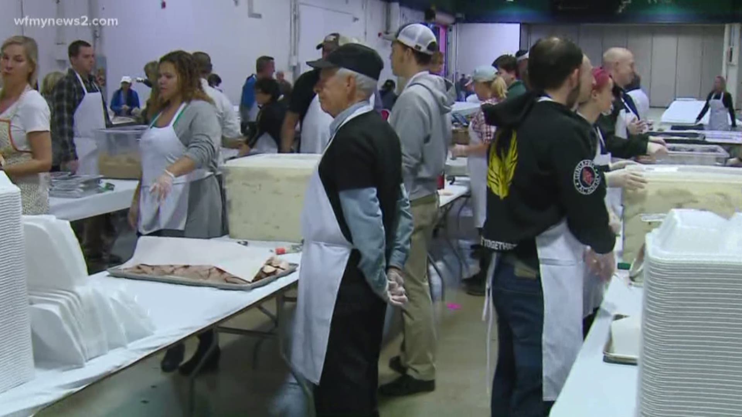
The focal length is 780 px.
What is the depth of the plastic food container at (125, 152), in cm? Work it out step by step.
Edge pixels: (122, 125), (122, 179)
Actual size ≈ 29.5 cm
Size in pixels = 179 - 125 = 54 px
Distance from the camera = focal length × actual size / size in pixels = 780 × 29.5 / 54 = 426.1 cm
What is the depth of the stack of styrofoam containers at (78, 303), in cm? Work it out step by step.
Edge pixels: (51, 215), (51, 367)
Actual size ≈ 32.3 cm
Size in pixels = 367 - 215 = 152 px
Distance from the camera = focal length × actual size / size in pixels = 780 × 32.3 / 152 = 165.7 cm
